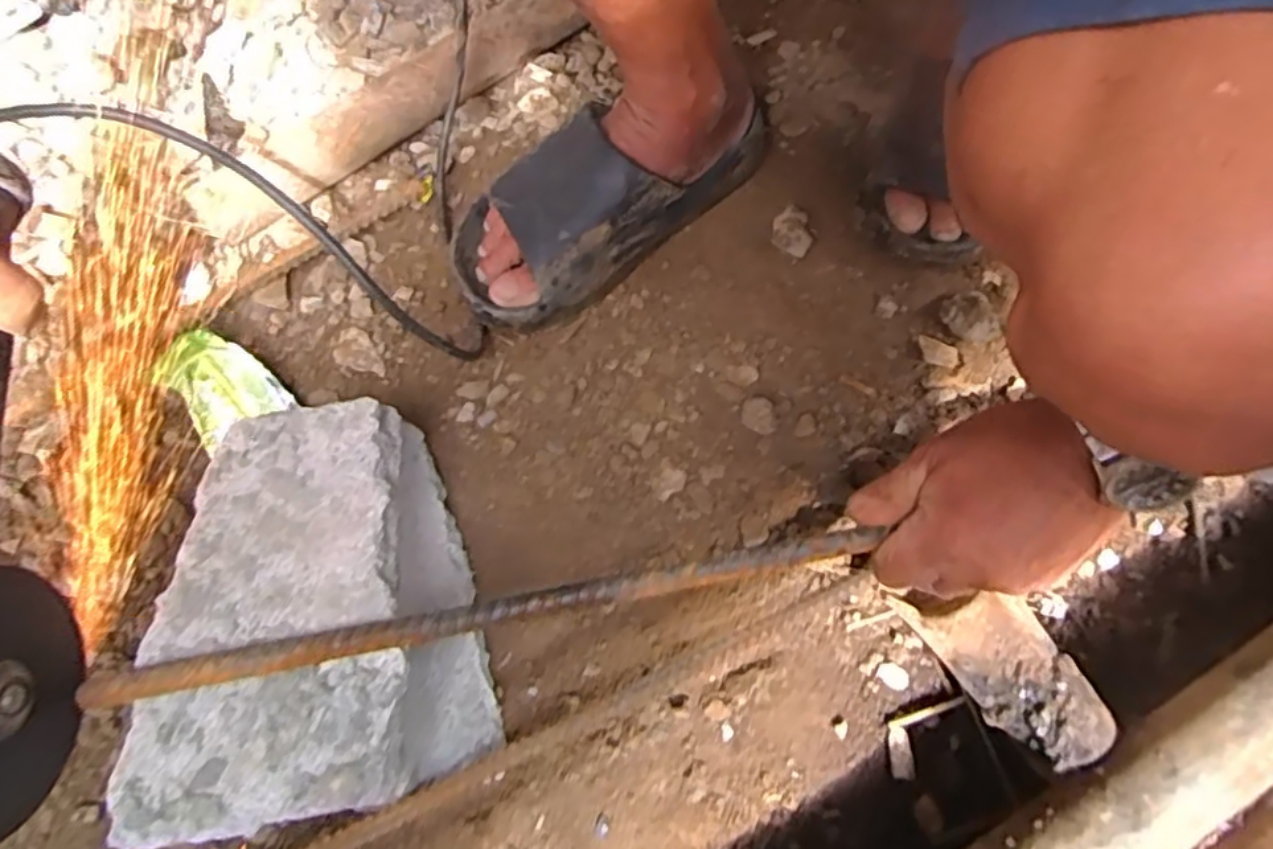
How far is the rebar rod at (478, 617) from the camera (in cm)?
34.3
